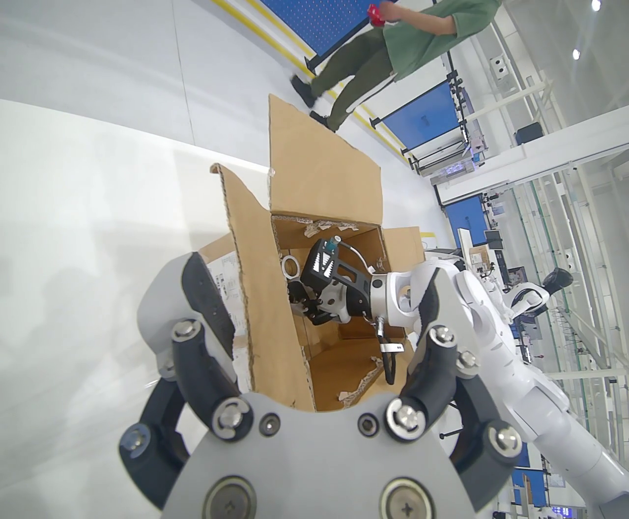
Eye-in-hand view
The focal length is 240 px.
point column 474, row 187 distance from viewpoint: 16 ft
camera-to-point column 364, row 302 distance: 1 ft
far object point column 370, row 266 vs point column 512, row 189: point column 512, row 189
